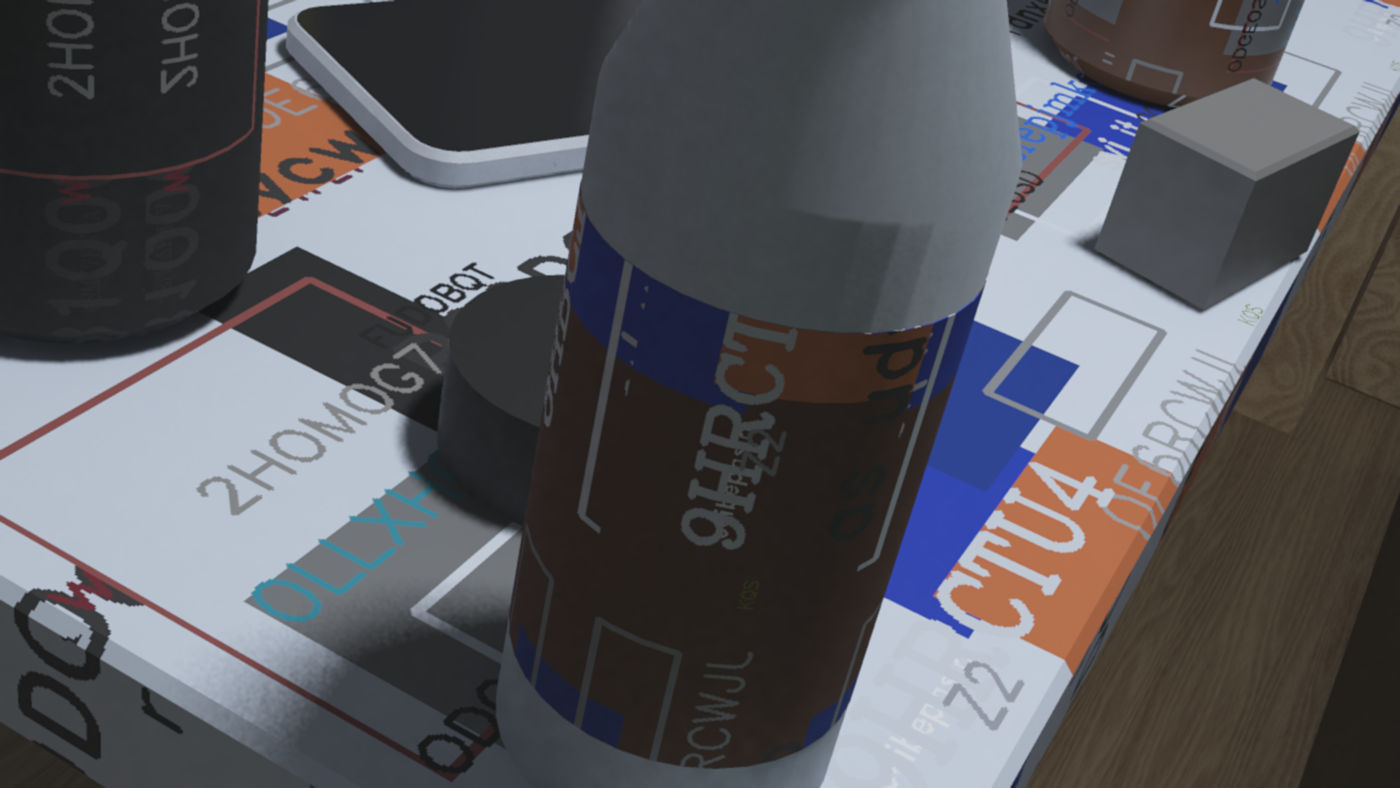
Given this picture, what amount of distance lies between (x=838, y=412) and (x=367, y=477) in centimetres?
10.9

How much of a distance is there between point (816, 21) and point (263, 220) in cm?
18.6

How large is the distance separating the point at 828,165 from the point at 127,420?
146mm

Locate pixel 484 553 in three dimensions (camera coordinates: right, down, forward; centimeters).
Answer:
(-3.2, 2.4, 25.9)

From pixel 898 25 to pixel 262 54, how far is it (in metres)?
0.15

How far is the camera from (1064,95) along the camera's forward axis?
45.1 centimetres

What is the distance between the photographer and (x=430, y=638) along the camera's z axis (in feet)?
0.79

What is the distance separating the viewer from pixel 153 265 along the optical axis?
0.901 feet

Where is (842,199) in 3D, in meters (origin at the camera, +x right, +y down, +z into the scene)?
(0.014, -0.019, 0.168)

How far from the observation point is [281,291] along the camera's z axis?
30.7 centimetres

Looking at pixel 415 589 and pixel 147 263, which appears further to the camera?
pixel 147 263

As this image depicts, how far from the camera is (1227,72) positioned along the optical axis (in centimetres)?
44.8

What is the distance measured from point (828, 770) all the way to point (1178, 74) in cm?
27.1

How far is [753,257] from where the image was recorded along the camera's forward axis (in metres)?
0.17

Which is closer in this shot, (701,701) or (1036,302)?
(701,701)

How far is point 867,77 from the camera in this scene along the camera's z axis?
0.17 metres

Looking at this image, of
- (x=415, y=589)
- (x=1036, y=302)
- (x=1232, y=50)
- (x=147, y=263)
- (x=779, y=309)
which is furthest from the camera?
(x=1232, y=50)

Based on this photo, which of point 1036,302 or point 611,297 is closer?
point 611,297

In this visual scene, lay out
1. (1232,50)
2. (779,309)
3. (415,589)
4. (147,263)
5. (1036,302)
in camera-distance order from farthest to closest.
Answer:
(1232,50), (1036,302), (147,263), (415,589), (779,309)

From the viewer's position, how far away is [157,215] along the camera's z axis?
0.886 ft

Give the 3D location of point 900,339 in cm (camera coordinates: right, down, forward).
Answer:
(2.1, -0.6, 17.9)

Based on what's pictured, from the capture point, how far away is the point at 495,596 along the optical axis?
0.826 ft

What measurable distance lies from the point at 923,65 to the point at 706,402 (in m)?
0.04
